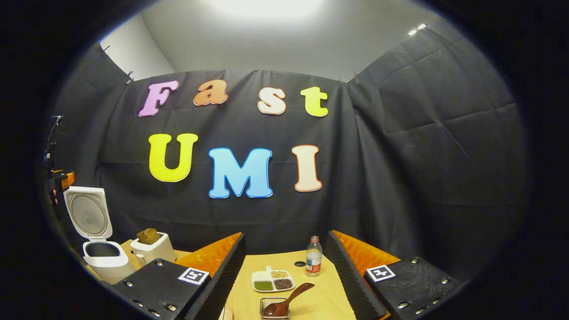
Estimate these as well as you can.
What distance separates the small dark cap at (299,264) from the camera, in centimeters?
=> Depth: 59.6 cm.
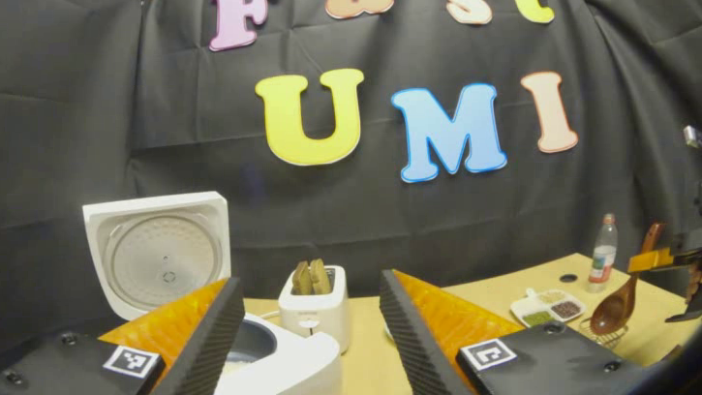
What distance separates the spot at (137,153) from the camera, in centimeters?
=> Depth: 95.0 cm.
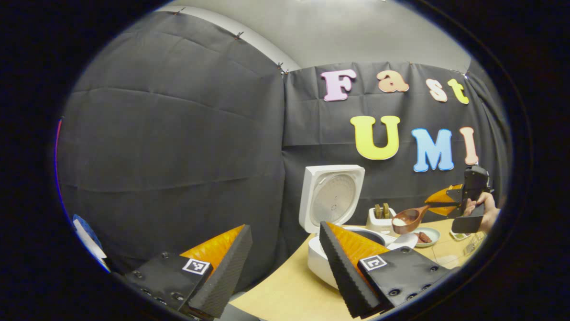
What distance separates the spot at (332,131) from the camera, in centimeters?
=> Depth: 103.2 cm.
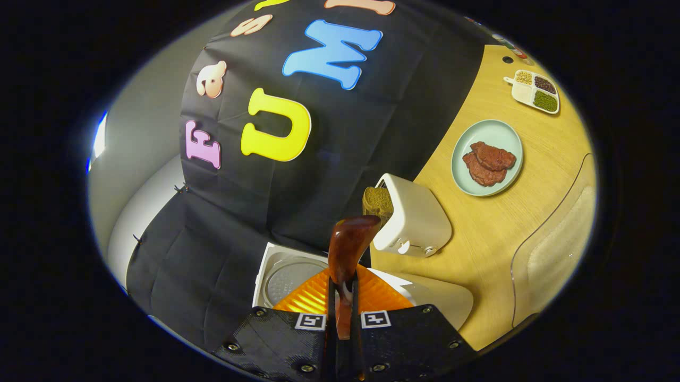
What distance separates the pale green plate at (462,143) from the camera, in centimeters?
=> Depth: 36.3 cm.
